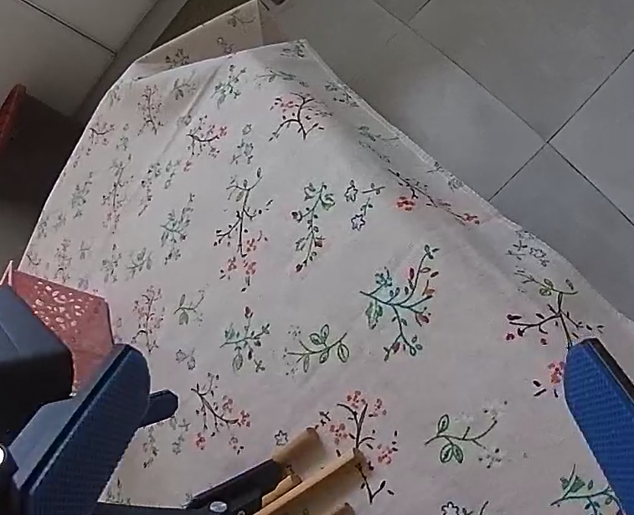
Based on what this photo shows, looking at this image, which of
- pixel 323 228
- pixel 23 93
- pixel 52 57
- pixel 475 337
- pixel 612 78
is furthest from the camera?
pixel 52 57

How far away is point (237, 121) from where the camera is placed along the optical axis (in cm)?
38.5

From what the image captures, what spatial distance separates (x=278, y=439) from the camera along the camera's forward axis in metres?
0.279

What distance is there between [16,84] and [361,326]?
1.235 m

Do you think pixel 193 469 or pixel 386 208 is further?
pixel 193 469

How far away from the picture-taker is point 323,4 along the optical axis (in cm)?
80.0

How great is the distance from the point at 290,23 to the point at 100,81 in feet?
2.092

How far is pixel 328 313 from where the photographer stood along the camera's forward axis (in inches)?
10.92

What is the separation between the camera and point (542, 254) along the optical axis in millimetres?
256

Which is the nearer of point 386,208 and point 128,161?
point 386,208

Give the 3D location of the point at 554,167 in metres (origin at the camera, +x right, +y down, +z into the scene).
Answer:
(0.239, -0.088, 0.477)

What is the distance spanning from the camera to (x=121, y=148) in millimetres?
513

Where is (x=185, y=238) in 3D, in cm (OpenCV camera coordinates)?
(-10.1, -1.4, 38.9)

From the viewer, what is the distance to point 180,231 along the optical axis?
1.301ft

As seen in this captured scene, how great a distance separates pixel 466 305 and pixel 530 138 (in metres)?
0.352

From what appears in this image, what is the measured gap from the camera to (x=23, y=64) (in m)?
1.072

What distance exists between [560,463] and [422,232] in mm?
129

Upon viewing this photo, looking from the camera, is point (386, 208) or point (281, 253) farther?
point (281, 253)

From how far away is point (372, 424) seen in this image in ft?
0.795

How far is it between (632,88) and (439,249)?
0.361 meters

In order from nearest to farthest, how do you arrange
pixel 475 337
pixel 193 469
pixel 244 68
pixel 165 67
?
pixel 475 337 → pixel 193 469 → pixel 244 68 → pixel 165 67

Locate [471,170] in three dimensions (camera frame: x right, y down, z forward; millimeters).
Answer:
(168, -94, 543)

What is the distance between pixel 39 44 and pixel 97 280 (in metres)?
0.914
